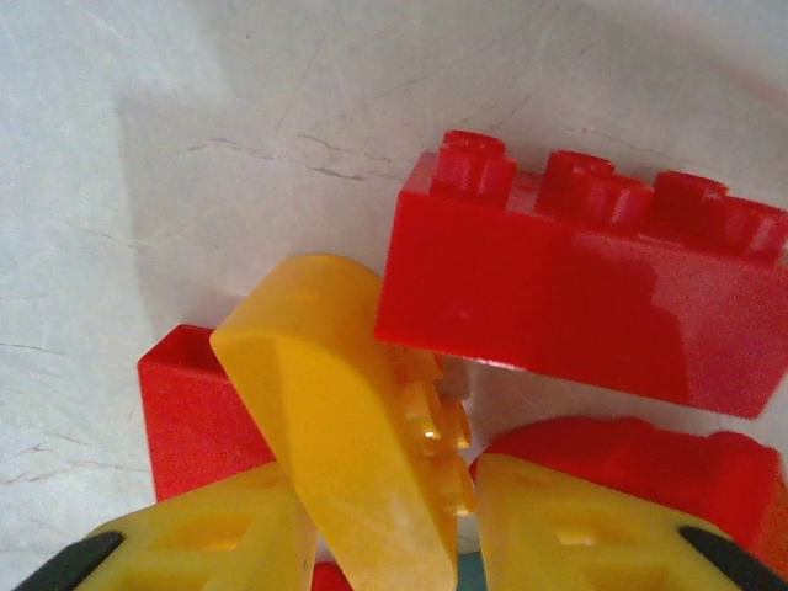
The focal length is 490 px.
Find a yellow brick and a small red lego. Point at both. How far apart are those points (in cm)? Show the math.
Yellow brick: pixel (351, 418), depth ≈ 6.7 cm
Small red lego: pixel (720, 479), depth ≈ 7.0 cm
Difference in the image plane ≈ 5.5 cm
Depth difference = 7.0 - 6.7 = 0.3 cm
Distance = sqrt(difference in the image plane^2 + depth difference^2) = sqrt(5.5^2 + 0.3^2) = 5.5 cm
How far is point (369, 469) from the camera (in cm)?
7.1
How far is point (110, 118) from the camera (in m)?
0.085
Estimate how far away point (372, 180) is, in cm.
8.4
